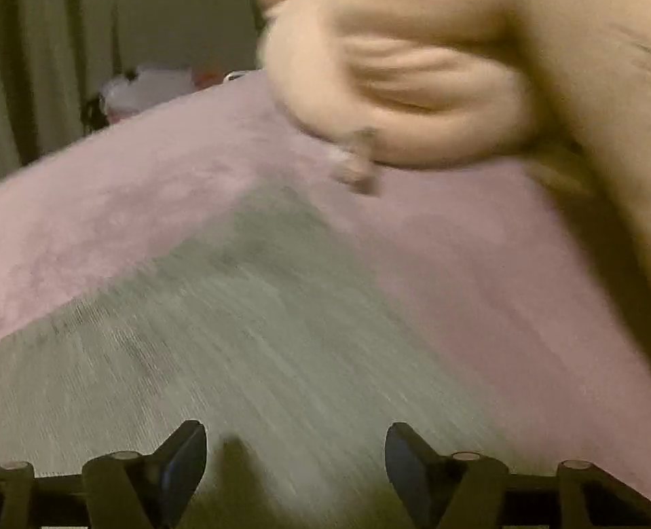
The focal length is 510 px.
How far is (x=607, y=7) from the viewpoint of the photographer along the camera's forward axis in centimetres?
14.6

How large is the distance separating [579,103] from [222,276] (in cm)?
18.9

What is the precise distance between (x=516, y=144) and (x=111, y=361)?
0.887 ft

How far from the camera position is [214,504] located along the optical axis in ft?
0.559

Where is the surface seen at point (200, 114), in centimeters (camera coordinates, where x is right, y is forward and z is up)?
(-10.5, 41.2, 13.0)

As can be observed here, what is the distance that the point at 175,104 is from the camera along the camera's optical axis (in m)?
0.440

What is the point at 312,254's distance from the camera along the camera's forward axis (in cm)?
26.3

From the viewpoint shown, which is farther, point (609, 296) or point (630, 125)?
point (609, 296)

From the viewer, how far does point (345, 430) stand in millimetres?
191

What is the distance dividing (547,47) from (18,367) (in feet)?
0.968

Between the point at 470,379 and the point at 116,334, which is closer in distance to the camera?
the point at 470,379

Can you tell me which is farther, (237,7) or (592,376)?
(237,7)

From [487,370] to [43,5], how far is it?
1052mm

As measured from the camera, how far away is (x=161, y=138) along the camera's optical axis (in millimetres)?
387

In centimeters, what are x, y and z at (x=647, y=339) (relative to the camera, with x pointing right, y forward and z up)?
(15.7, 20.7, -3.2)

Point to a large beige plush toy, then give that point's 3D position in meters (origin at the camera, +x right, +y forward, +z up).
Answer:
(594, 111), at (0.103, 0.169, 0.060)

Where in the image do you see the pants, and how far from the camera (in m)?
(248,329), 0.233 m

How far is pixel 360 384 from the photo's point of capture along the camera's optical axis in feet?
0.676

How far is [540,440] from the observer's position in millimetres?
177
